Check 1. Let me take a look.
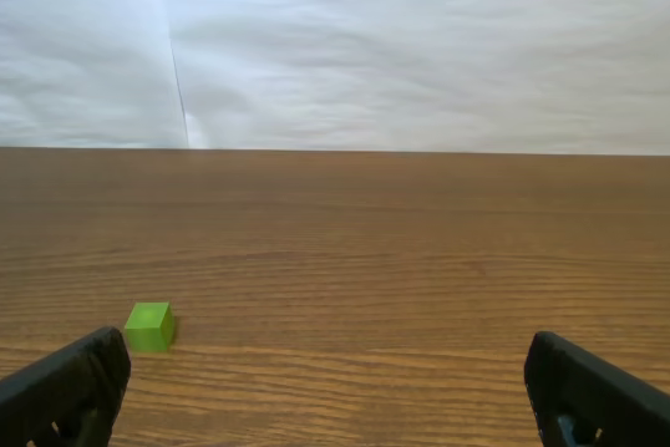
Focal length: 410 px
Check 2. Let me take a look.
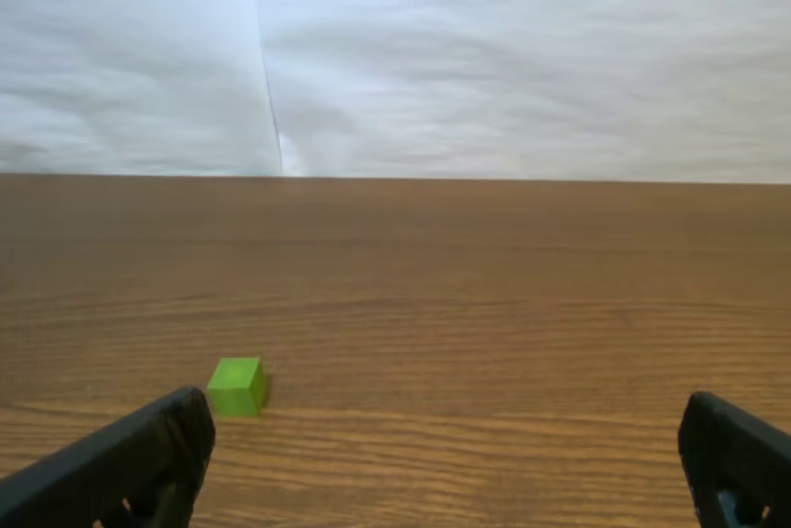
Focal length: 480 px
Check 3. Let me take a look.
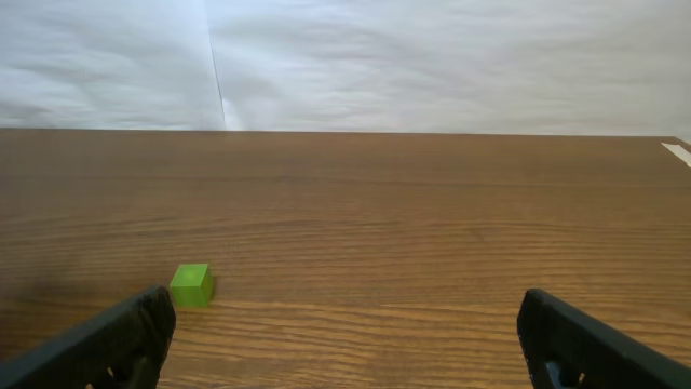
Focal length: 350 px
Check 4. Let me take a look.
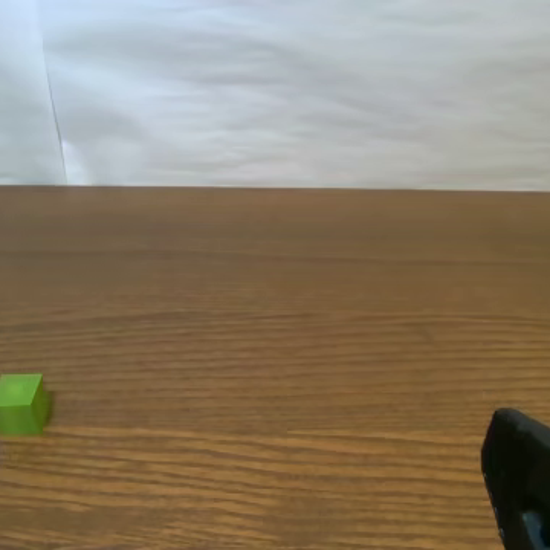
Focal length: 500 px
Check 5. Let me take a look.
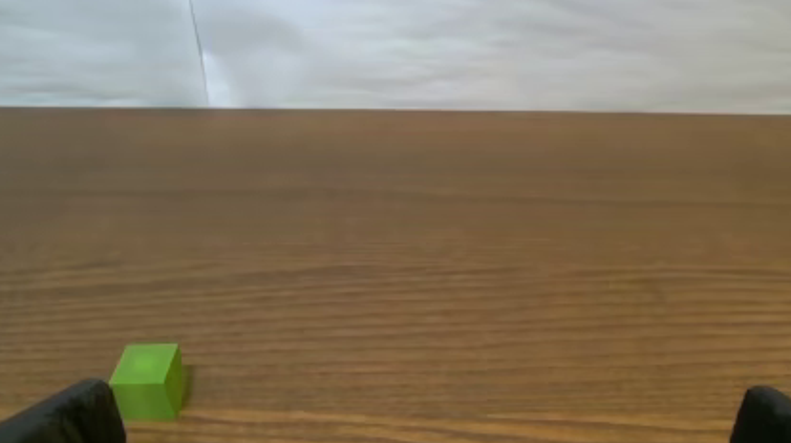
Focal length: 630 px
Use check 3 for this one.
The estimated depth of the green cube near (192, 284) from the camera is 11.5 inches.
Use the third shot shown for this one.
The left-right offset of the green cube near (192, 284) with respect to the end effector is 5.4 inches left.
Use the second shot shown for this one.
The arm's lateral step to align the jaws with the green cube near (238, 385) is 5.4 inches left.
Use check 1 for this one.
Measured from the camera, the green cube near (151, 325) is 11.6 inches away.
